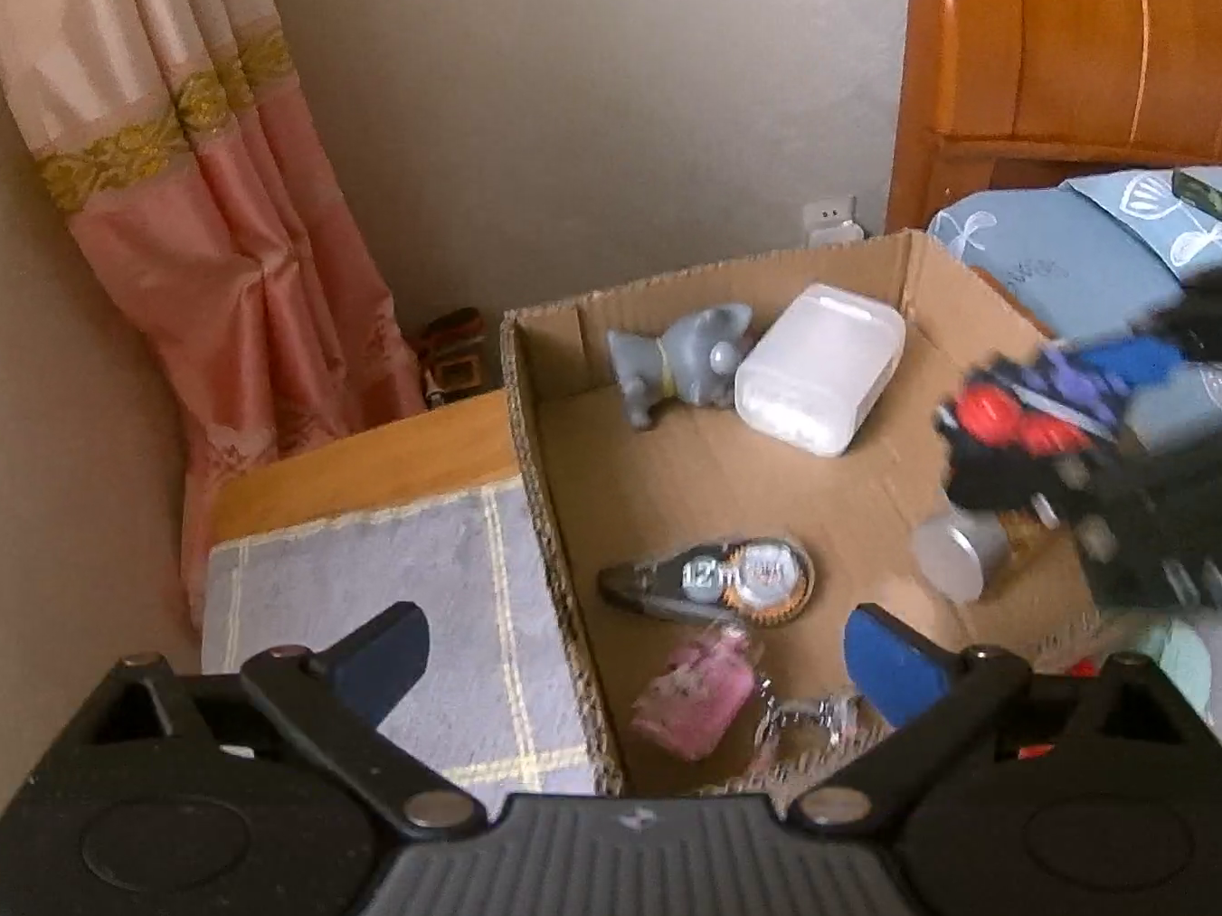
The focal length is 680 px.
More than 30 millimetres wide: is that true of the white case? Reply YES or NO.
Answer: YES
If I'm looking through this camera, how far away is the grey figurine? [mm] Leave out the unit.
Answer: 325
